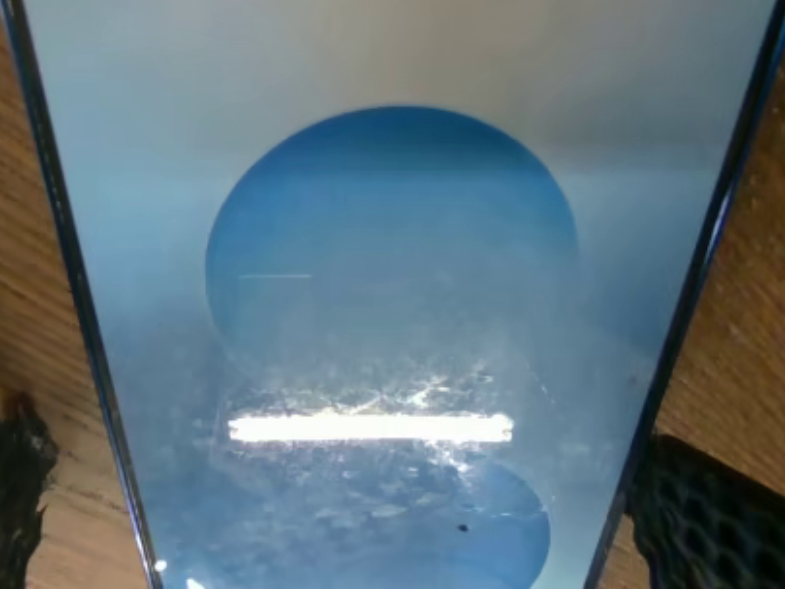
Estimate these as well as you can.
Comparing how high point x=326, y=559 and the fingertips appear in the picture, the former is lower.
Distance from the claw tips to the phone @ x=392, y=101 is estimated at 0.057 meters.
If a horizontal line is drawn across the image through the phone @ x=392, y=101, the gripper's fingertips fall below it.
